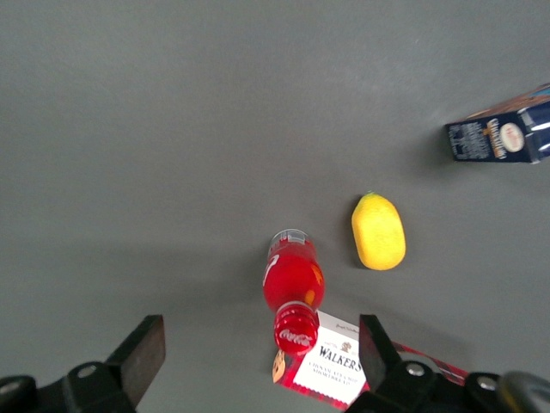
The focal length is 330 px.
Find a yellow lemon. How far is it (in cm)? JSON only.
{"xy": [378, 231], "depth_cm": 33.8}
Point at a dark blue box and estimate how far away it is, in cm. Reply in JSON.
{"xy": [503, 138], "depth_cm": 27.7}
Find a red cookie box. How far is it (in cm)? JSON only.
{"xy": [331, 361], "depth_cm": 36.2}
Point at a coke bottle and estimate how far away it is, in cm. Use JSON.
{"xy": [292, 288], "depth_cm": 24.9}
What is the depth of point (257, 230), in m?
0.381
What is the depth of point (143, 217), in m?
0.378
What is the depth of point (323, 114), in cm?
36.3
